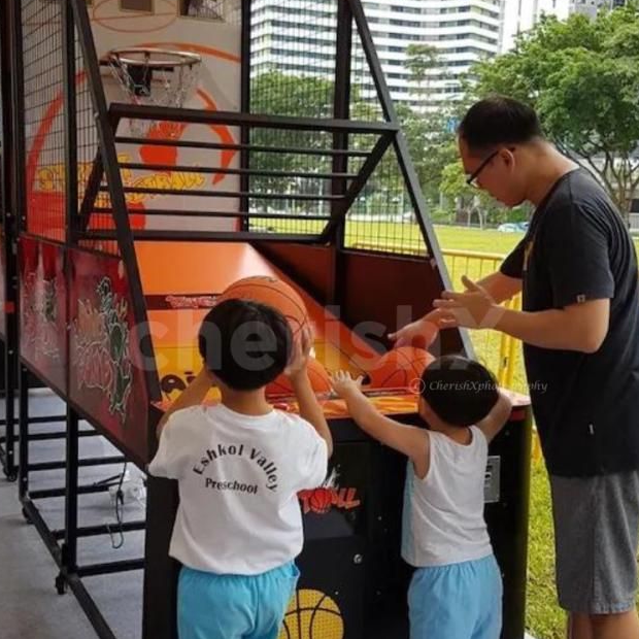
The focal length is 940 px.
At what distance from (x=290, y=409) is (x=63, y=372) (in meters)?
1.31

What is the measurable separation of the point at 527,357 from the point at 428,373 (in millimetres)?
232

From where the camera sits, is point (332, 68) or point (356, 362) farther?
point (332, 68)

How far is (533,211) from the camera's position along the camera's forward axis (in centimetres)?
214

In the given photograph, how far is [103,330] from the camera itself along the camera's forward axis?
2626 millimetres

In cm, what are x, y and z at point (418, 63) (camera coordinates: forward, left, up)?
(391, -41, 105)

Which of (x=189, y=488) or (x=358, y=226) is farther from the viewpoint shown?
(x=358, y=226)

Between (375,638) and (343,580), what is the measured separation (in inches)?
7.6

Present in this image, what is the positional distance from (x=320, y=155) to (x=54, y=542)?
177 centimetres

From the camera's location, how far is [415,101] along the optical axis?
12.3 ft

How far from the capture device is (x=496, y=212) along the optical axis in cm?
363

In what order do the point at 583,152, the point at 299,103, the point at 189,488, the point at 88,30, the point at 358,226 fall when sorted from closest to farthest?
the point at 189,488 < the point at 88,30 < the point at 358,226 < the point at 299,103 < the point at 583,152

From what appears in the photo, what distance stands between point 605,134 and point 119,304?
572cm

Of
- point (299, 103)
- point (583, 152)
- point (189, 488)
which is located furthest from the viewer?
point (583, 152)

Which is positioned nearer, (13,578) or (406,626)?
(406,626)

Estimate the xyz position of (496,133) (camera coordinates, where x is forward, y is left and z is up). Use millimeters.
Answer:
(2082, -388, 407)

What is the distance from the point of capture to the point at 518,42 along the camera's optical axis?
750cm

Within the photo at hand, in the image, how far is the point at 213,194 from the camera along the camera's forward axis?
2999 mm

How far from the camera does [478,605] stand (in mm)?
2144

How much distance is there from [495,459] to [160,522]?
84 centimetres

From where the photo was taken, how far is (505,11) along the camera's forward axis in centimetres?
525

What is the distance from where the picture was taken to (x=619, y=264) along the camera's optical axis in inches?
79.3

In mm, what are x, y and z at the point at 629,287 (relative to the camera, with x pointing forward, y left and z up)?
(2036, -672, 70)
